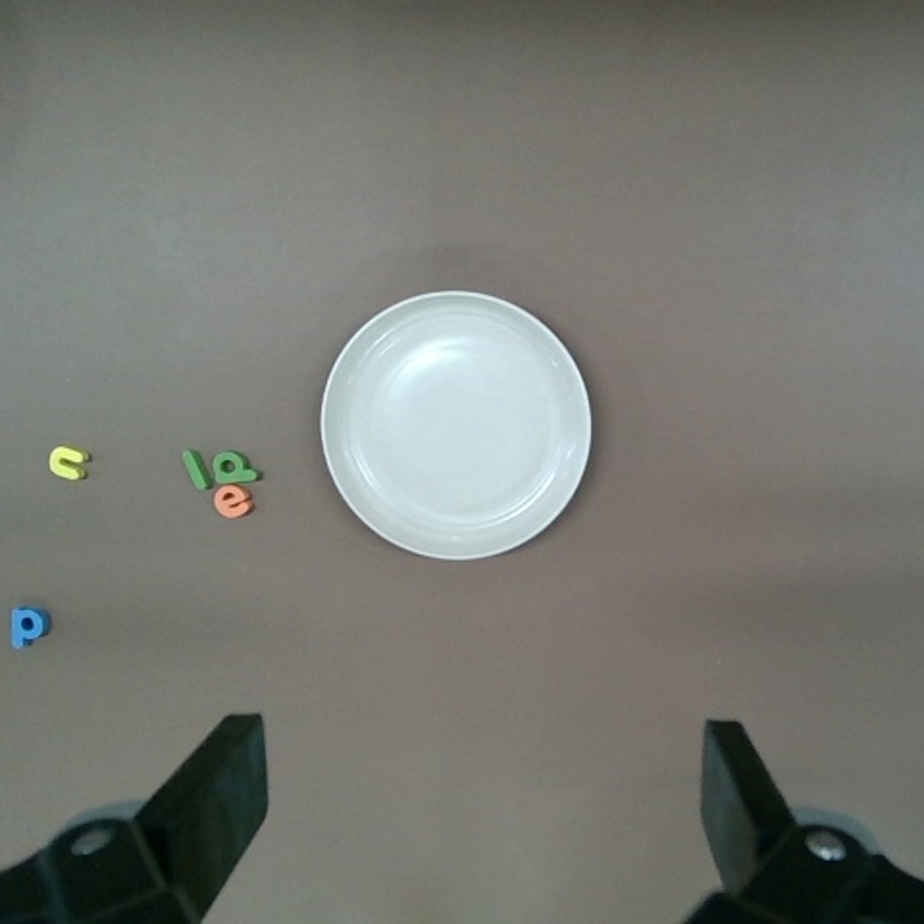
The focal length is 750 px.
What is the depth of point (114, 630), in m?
0.61
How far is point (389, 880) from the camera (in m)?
0.64
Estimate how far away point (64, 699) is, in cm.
61.8
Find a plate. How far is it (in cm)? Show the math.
Position in the image: (455, 409)
Opposite edges: (322, 425), (590, 425)
Size in the image = 590 - 322 = 268 px
True size ≈ 19.9 cm
Distance = focal length · true size / size in the image = 750 · 19.9 / 268 = 55.7 cm
